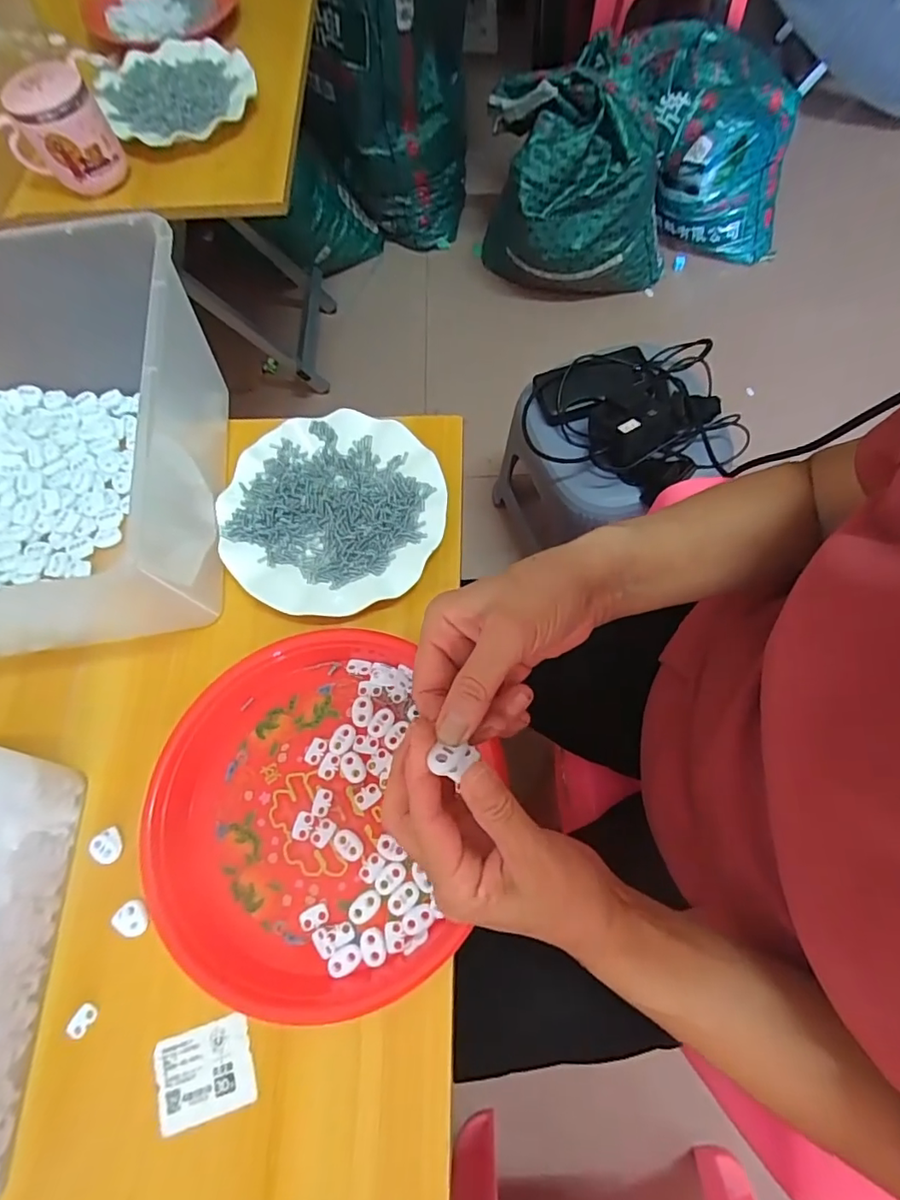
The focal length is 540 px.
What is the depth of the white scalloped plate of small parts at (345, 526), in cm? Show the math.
Edges: (215, 510), (447, 510)
Physical size ≈ 19.8 cm
Size in pixels = 447 - 215 = 232 px
Depth = focal length × physical size / size in pixels = 540 × 19.8 / 232 = 46.1 cm
